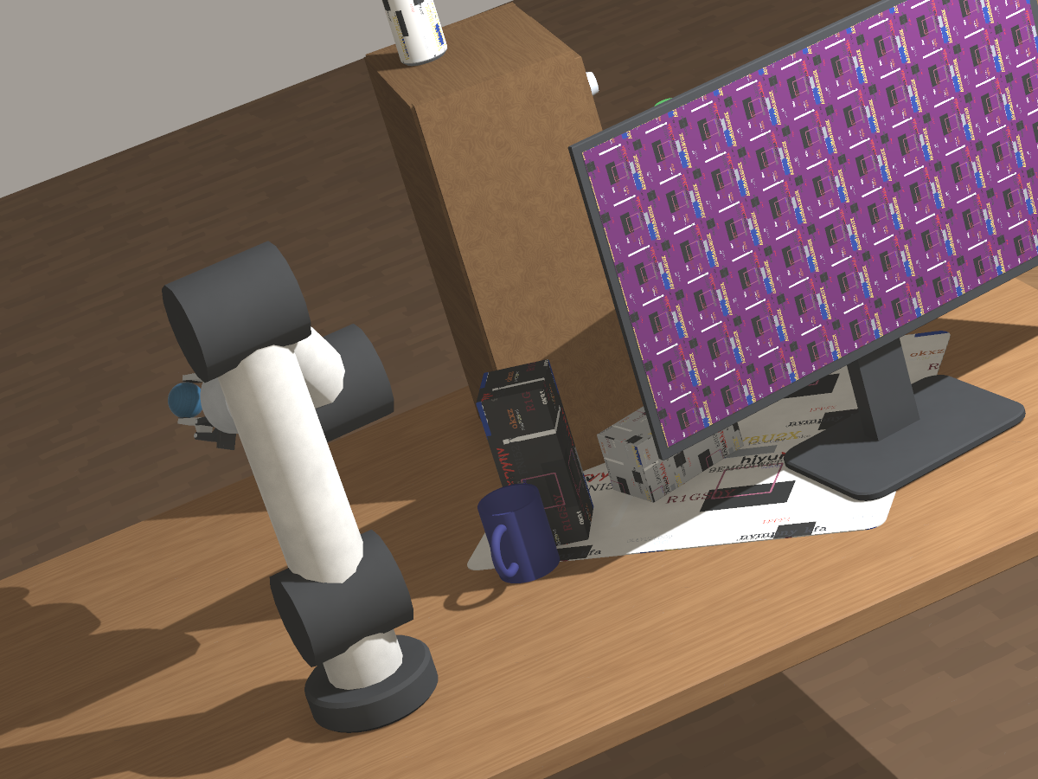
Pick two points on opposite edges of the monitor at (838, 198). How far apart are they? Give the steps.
True size ≈ 46.4 cm
Endpoints: (792, 41), (920, 477)
Apparent size = √((920 − 792)² + (477 − 41)²) = 454 px
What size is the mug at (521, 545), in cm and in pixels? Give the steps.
True size ≈ 10.4 cm
Endpoints: (503, 487), (532, 580)
Apparent size = √((532 − 503)² + (580 − 487)²) = 97 px
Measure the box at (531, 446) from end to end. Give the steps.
True size ≈ 19.5 cm
Endpoints: (508, 368), (562, 544)
Apparent size = √((562 − 508)² + (544 − 368)²) = 184 px
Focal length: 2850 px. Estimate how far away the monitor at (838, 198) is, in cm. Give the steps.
Distance = focal length × true size ÷ apparent size = 2850 × 46.4 ÷ 454 = 291.3 cm
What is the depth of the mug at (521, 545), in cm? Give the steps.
Distance = focal length × true size ÷ apparent size = 2850 × 10.4 ÷ 97 = 305.6 cm
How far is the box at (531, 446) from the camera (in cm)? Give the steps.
Distance = focal length × true size ÷ apparent size = 2850 × 19.5 ÷ 184 = 302.0 cm
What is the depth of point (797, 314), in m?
2.887
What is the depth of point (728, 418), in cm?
287.7
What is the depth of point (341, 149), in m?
6.955
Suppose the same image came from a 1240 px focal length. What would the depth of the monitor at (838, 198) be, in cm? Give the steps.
Distance = focal length × true size ÷ apparent size = 1240 × 46.4 ÷ 454 = 126.7 cm
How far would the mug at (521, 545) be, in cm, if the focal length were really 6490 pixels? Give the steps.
Distance = focal length × true size ÷ apparent size = 6490 × 10.4 ÷ 97 = 695.8 cm
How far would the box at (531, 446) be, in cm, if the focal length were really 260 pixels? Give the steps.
Distance = focal length × true size ÷ apparent size = 260 × 19.5 ÷ 184 = 27.6 cm
